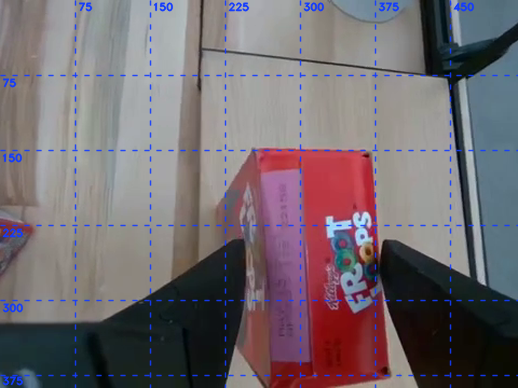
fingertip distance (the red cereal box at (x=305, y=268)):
15mm
